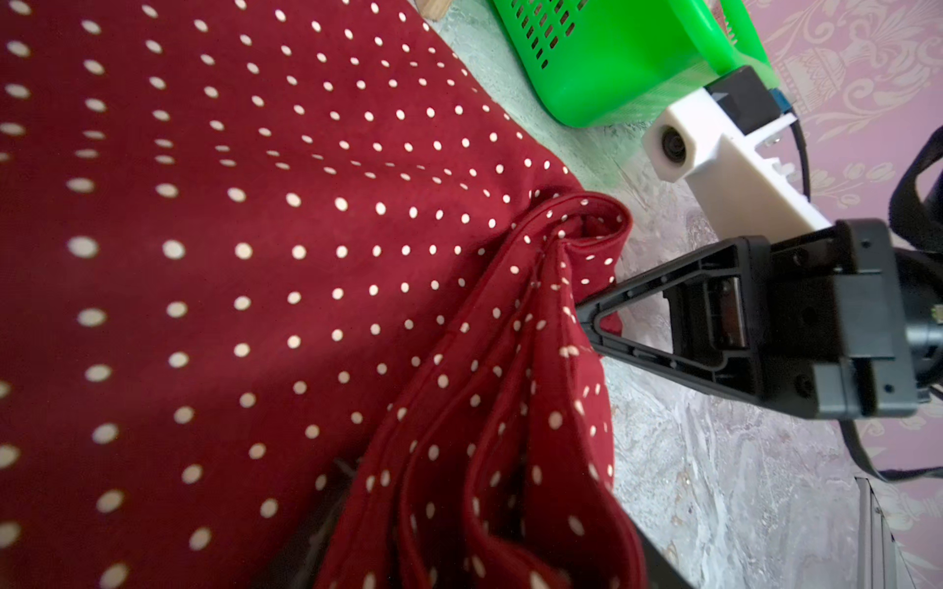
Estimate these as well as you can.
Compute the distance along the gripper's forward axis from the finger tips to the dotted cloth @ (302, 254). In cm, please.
3.4 centimeters

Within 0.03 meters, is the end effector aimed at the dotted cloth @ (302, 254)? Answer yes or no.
no

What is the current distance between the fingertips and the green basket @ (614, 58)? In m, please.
0.215 meters

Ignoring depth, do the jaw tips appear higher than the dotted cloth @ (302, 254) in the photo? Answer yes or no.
no

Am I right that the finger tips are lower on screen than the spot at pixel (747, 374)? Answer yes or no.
yes

